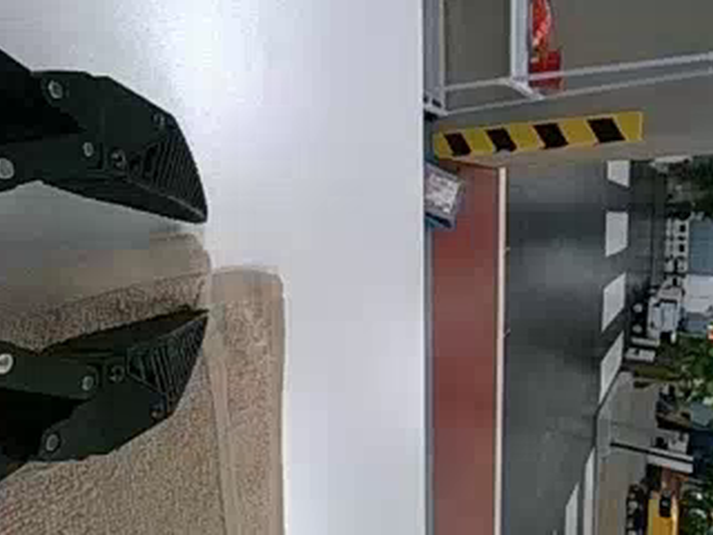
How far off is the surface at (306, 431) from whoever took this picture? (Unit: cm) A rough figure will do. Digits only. 28
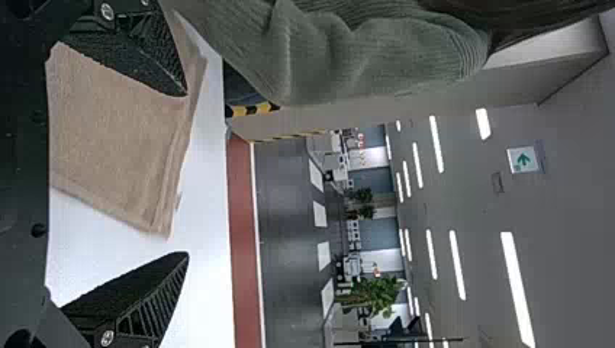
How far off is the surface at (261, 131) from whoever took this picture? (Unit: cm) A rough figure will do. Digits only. 284
